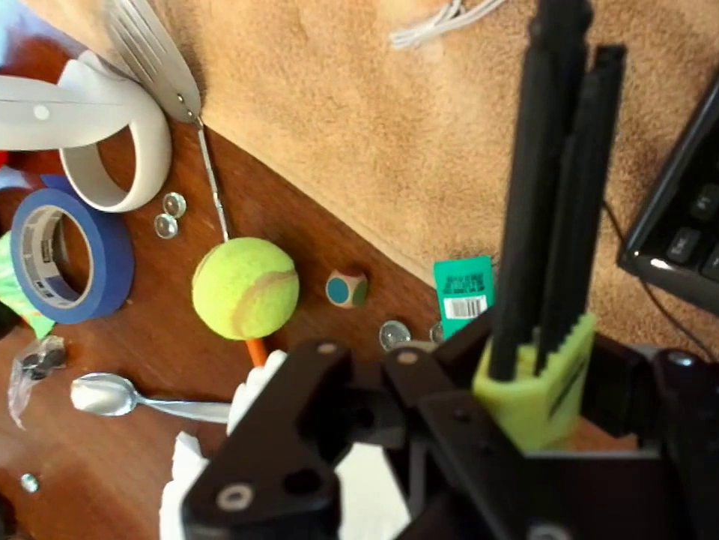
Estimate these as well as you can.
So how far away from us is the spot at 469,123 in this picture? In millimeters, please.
approx. 278 mm

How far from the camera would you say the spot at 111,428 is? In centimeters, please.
approx. 53.7 cm

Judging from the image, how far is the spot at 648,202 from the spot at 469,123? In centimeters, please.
approx. 9.9 cm

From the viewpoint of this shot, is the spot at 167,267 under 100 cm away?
yes

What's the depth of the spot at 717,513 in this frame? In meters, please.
approx. 0.068 m

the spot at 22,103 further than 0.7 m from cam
no

